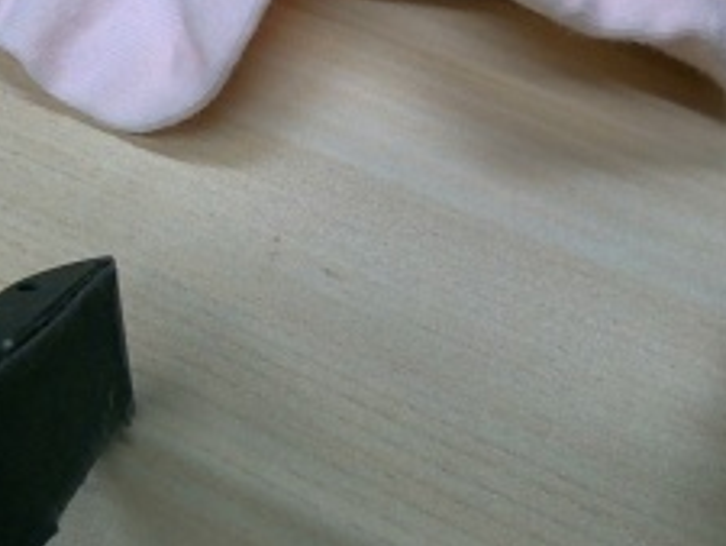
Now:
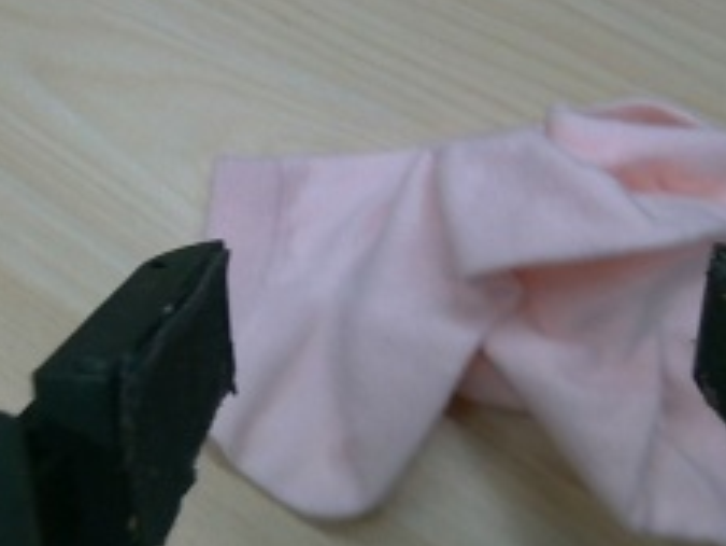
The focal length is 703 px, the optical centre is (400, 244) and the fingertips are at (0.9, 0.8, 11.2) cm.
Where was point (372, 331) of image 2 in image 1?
out of view
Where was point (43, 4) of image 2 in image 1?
out of view
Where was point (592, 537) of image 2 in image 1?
[541, 128]
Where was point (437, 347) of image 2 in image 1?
out of view
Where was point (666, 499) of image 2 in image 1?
out of view
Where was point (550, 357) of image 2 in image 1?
out of view
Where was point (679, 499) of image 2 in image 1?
out of view
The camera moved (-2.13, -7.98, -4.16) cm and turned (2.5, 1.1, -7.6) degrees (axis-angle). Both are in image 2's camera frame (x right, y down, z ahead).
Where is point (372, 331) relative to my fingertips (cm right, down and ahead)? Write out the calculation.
In image 1: out of view, so can't triangulate
Estimated depth: about 16.7 cm
Right of the camera = (x - centre x) * depth / focal length = (372 - 400) * 16.7 / 703 = -0.7 cm
Down from the camera = (y - centre y) * depth / focal length = (331 - 244) * 16.7 / 703 = 2.1 cm
From the fingertips = (right, down, depth) - fingertips = (-0.7, 2.1, 16.7) - (0.9, 0.8, 11.2) = (-1.6, 1.3, 5.5) cm
Is that point where the fingertips would close? no
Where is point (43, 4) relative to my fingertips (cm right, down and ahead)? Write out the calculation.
In image 1: out of view, so can't triangulate
Estimated depth: about 22.5 cm
Right of the camera = (x - centre x) * depth / focal length = (43 - 400) * 22.5 / 703 = -11.4 cm
Down from the camera = (y - centre y) * depth / focal length = (4 - 244) * 22.5 / 703 = -7.7 cm
From the fingertips = (right, down, depth) - fingertips = (-11.4, -7.7, 22.5) - (0.9, 0.8, 11.2) = (-12.3, -8.5, 11.3) cm
Is that point where the fingertips would close? no
